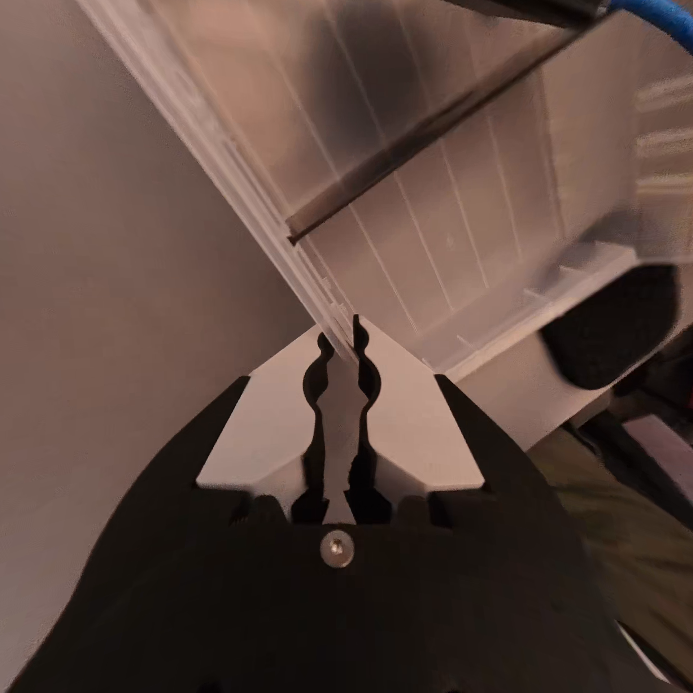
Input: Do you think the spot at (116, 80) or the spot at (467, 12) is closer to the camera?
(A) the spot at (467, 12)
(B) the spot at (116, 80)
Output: B
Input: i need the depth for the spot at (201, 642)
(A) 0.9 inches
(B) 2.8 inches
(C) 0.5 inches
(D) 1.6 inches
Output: D
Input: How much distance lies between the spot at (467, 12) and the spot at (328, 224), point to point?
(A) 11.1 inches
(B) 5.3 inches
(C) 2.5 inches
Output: B
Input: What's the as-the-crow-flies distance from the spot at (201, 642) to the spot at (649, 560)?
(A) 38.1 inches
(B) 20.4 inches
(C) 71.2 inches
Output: B
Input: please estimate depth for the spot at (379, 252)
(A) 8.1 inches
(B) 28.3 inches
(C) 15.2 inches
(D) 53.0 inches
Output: A
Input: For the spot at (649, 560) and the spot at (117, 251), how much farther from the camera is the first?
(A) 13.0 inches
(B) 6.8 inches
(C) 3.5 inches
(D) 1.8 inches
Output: B
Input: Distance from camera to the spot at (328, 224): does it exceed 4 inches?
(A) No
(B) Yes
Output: B
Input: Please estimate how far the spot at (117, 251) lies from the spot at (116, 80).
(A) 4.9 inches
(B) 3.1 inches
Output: B
